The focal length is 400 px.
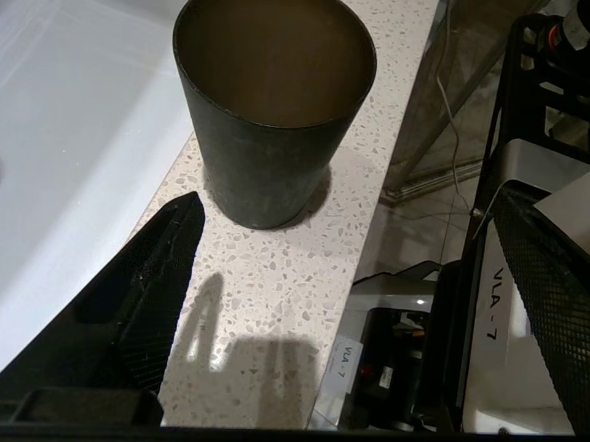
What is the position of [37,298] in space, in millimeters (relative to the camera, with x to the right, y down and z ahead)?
(-216, 65, 344)

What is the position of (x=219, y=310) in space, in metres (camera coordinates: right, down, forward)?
(-0.041, 0.049, 0.222)

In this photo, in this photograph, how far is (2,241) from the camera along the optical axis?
36.6 cm

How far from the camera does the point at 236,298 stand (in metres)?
0.226

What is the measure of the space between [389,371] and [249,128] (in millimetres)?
810

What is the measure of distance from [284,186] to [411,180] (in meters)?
1.140

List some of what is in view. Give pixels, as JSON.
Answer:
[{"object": "dark cup", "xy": [275, 110]}]

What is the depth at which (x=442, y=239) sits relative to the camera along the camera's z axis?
49.71 inches

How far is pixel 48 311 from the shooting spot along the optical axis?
33.8cm

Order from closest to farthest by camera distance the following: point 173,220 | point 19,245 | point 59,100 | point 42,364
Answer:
point 42,364 → point 173,220 → point 19,245 → point 59,100

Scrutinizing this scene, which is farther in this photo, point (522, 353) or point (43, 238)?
point (43, 238)

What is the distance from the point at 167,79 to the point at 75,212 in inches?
6.63

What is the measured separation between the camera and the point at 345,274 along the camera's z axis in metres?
0.238

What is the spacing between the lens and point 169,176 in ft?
0.827

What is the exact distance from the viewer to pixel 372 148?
276 mm

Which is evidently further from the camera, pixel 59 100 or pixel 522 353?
pixel 59 100

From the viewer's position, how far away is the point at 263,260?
23.7 centimetres

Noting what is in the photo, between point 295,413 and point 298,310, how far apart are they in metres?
0.053
